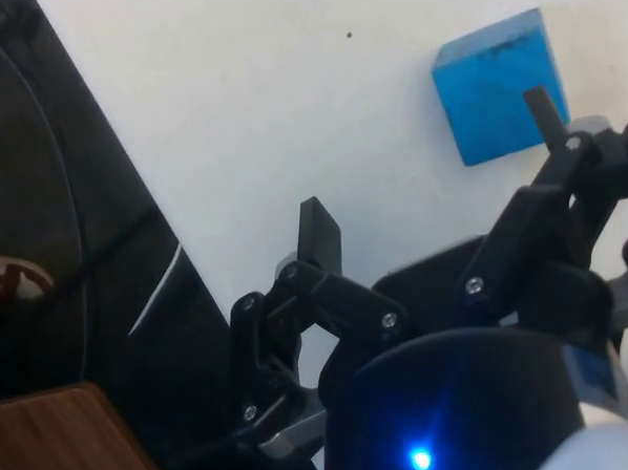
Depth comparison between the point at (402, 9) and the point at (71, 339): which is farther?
The point at (71, 339) is the more distant one.
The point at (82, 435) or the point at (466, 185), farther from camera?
The point at (82, 435) is further.
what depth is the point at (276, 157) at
Roughly 38.7 cm.
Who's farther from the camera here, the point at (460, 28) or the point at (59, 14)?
Probably the point at (59, 14).
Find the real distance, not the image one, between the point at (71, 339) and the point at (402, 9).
130.9 cm
